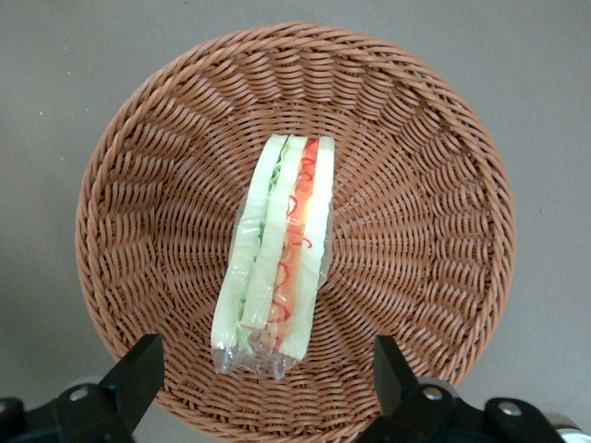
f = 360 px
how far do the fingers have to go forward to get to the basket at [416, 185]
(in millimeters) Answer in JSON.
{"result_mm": 124}
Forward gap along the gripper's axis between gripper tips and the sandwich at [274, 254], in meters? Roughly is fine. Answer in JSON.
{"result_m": 0.03}
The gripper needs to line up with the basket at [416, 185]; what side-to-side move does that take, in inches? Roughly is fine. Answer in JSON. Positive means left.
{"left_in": -4}
